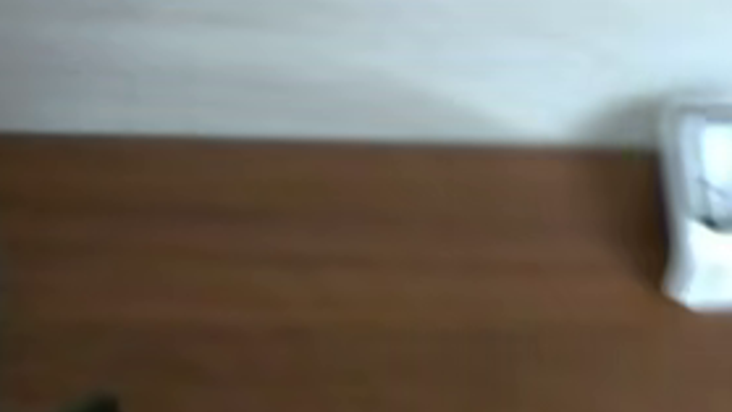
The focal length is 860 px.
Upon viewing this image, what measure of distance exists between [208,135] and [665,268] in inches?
13.90

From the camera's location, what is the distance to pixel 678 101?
0.61 metres

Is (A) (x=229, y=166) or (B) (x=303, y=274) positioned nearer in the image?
(B) (x=303, y=274)

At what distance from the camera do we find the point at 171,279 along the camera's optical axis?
604 mm

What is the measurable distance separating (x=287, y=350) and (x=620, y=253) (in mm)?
237

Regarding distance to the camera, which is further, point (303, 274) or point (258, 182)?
point (258, 182)

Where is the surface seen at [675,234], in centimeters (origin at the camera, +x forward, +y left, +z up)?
(54.7, -20.6, -2.1)

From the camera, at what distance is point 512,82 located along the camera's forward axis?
23.77 inches

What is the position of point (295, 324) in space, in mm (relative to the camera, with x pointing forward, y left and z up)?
(582, 43, -75)

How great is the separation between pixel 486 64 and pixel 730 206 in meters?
0.19

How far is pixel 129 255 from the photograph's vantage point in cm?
61.6

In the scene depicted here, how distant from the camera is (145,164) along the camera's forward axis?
0.66 metres

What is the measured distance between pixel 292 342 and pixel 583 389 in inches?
7.44

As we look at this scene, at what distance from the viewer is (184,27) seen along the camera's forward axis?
583 mm

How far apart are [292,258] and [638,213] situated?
25.2 centimetres

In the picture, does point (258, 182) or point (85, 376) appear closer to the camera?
point (85, 376)

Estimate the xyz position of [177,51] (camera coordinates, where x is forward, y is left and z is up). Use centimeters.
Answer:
(60.3, 12.4, 10.5)

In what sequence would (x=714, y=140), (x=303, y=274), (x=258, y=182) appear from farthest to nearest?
(x=258, y=182) > (x=303, y=274) > (x=714, y=140)

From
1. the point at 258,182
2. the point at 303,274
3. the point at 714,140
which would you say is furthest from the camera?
the point at 258,182

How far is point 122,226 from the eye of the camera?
2.063 ft

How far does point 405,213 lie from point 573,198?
125mm

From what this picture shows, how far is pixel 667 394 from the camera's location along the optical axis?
538 millimetres

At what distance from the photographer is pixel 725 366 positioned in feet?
1.79
